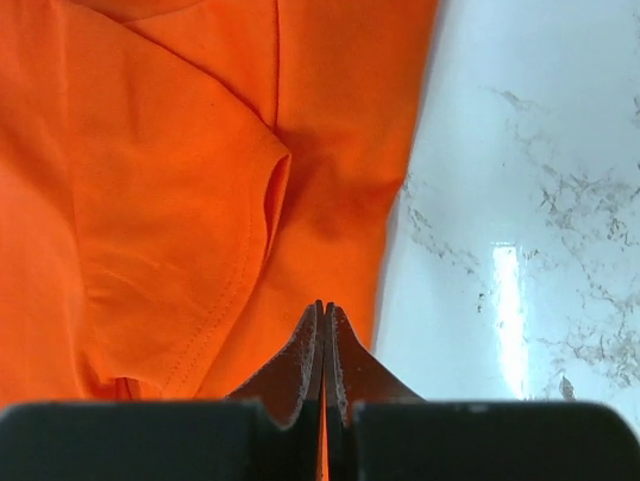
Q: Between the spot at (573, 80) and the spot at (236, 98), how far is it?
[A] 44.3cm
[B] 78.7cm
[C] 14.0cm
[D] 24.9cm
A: [C]
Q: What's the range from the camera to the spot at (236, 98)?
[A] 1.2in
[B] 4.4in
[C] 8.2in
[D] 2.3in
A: [C]
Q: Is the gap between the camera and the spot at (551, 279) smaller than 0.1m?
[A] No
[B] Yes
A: [A]
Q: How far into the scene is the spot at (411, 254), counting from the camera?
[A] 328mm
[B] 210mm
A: [B]
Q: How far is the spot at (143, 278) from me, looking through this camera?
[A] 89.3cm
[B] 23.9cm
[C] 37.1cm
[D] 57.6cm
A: [B]
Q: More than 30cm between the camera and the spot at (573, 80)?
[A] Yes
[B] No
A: [B]
